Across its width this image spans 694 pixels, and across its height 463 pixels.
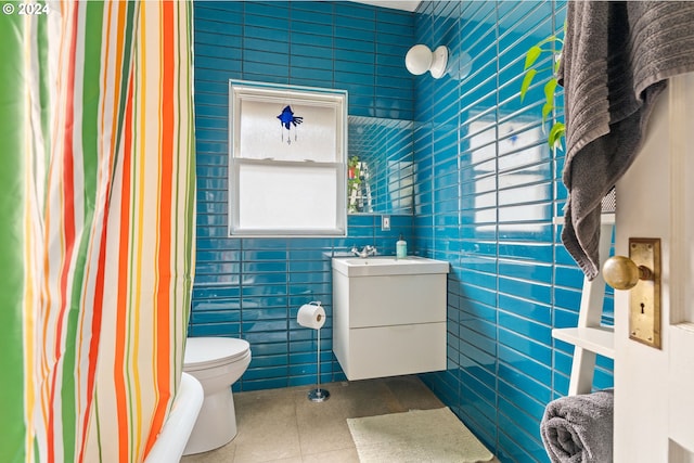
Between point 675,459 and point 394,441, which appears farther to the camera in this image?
point 394,441

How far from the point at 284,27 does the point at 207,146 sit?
0.97 meters

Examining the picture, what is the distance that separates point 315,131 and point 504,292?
1633 millimetres

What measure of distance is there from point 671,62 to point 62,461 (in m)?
0.99

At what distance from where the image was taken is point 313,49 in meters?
2.26

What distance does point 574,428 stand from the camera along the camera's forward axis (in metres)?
0.64

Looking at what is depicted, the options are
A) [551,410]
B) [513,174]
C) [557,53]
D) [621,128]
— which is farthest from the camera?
[513,174]

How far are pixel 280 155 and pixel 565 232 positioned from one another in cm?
200

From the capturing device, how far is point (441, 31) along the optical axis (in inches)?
80.7

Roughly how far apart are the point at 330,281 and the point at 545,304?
4.42 ft

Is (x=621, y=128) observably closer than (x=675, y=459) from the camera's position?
No

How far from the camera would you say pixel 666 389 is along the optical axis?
0.43m

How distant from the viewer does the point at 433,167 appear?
2.14 meters

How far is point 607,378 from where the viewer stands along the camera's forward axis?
3.28 ft

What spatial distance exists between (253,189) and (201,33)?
3.39ft

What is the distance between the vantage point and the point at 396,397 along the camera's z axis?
2078mm

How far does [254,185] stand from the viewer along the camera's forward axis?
7.40 ft

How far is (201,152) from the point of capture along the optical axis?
6.90 feet

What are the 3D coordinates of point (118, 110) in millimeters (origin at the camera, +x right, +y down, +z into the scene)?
(-406, -216, 580)

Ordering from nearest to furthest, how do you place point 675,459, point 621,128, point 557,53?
1. point 675,459
2. point 621,128
3. point 557,53

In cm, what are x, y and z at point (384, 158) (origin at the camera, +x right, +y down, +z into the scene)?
(28, -55, 248)

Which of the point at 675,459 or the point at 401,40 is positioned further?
the point at 401,40

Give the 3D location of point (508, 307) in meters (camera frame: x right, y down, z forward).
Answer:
(0.72, 0.34, 1.45)
